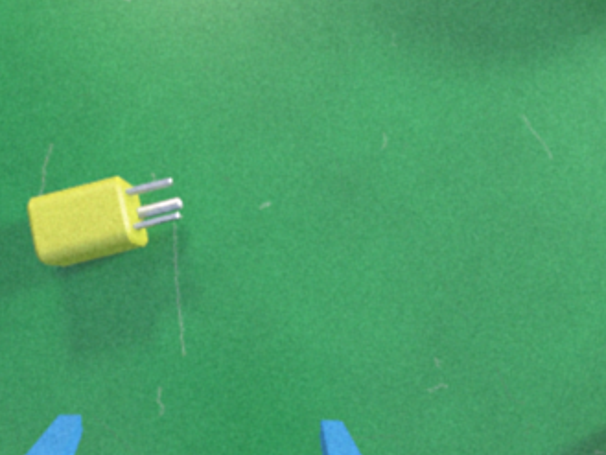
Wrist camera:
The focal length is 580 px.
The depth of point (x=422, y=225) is 8.8 inches.
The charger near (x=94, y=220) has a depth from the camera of 7.5 inches.
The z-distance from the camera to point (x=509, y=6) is 9.2 inches.
